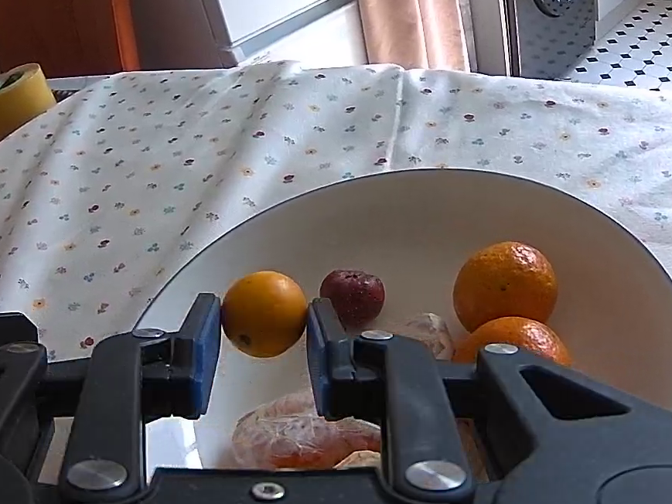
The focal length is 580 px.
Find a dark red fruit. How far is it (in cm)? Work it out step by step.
Location: (353, 296)
Opposite edges: (337, 270), (374, 320)
Size in the image = √((374 - 337)² + (320 - 270)²) = 62 px
Actual size ≈ 2.5 cm
Depth = focal length × actual size / size in the image = 580 × 2.5 / 62 = 23.4 cm
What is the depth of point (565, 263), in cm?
20.4
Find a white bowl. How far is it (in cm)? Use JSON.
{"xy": [661, 309], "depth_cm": 16.1}
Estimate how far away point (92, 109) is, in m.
0.527
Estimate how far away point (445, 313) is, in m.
0.226
